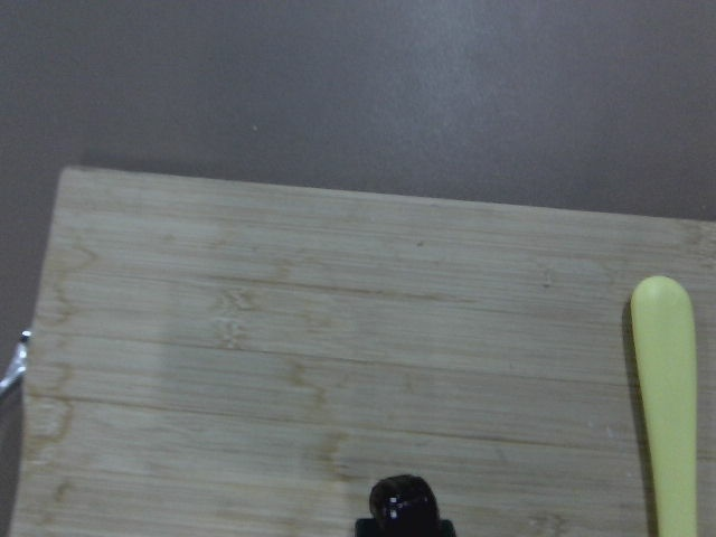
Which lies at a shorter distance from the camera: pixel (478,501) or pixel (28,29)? Pixel (478,501)
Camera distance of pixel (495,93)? 22.0 cm
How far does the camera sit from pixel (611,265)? 19.3 cm
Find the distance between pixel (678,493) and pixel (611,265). 8.0 cm
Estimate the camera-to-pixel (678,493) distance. 17.0 cm
